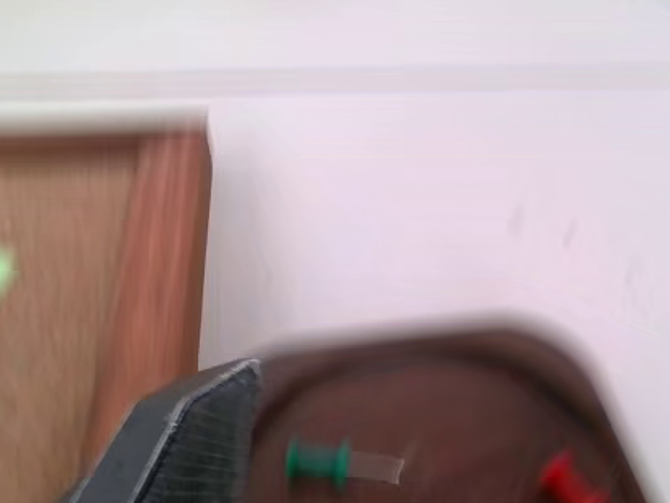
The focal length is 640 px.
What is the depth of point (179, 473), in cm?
7.0
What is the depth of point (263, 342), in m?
0.162
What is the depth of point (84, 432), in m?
0.131
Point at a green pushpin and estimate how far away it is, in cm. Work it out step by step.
Position in the image: (316, 461)
Edges: (285, 464), (401, 467)
Apparent size = sqrt((401 - 285)^2 + (467 - 464)^2) = 116 px
True size ≈ 2.4 cm
Depth = focal length * true size / apparent size = 640 * 2.4 / 116 = 13.2 cm
